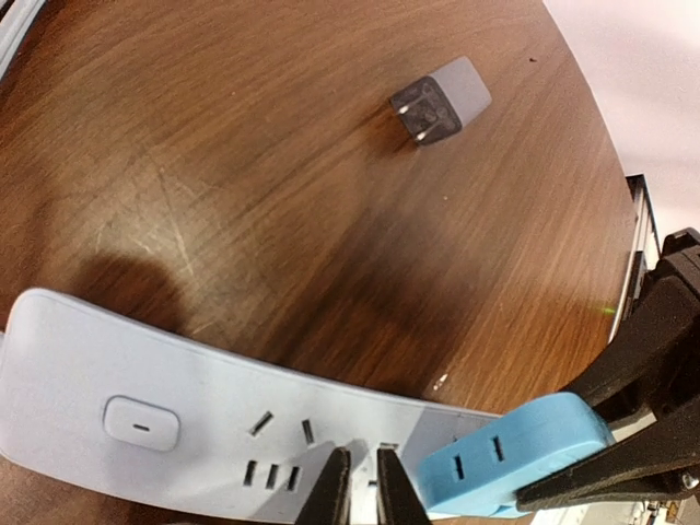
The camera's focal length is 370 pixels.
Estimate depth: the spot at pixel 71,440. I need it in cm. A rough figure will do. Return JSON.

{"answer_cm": 6}

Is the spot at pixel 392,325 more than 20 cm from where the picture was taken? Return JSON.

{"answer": false}

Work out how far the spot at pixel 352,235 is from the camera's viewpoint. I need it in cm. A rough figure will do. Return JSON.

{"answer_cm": 14}

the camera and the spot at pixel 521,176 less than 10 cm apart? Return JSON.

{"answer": false}

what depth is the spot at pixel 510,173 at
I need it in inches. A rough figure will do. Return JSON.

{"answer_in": 8}

